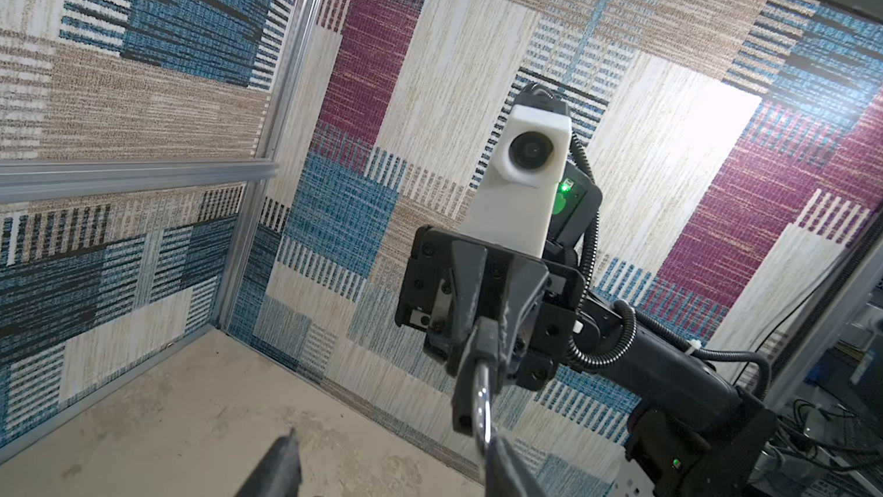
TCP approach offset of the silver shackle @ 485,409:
2.5 cm.
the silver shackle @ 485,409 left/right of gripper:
Right.
